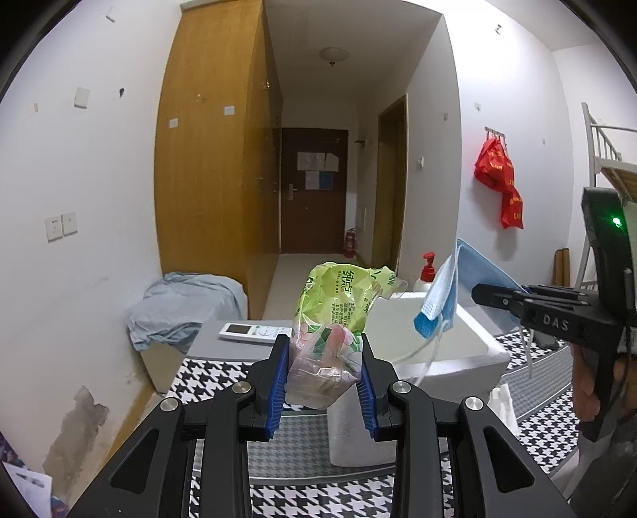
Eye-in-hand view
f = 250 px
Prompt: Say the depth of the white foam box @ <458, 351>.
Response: Approximately 10.2 inches.

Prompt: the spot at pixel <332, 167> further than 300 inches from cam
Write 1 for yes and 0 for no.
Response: 0

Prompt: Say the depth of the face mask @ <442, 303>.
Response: Approximately 6.2 inches.

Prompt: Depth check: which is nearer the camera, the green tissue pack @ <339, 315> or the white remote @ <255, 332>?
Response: The green tissue pack.

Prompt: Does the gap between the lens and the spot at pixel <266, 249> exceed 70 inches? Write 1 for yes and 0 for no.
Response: 1

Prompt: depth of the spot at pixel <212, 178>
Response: Approximately 47.6 inches.

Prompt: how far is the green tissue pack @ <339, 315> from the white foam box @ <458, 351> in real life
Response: Approximately 9.2 inches.

